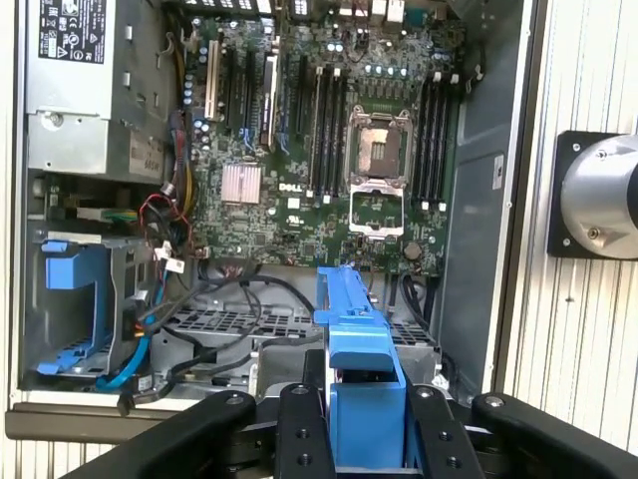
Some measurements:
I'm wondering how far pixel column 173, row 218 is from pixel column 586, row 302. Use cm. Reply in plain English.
Pixel column 173, row 218 lies at a distance from pixel column 586, row 302 of about 53.8 cm.

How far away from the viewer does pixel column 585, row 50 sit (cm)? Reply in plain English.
Pixel column 585, row 50 sits 50.0 cm from the camera.

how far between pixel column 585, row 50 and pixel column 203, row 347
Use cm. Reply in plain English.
distance from pixel column 585, row 50 to pixel column 203, row 347 is roughly 58.7 cm

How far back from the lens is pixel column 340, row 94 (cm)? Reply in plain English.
The z-distance from the camera to pixel column 340, row 94 is 46.4 cm.

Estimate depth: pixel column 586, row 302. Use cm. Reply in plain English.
The camera is separated from pixel column 586, row 302 by 52.8 cm.

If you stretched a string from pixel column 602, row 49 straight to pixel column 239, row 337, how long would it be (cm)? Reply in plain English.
The straight-line distance between pixel column 602, row 49 and pixel column 239, row 337 is 57.0 cm.

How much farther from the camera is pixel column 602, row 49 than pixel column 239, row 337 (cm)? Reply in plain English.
The difference in camera distance, pixel column 602, row 49 minus pixel column 239, row 337, is 10.1 cm.

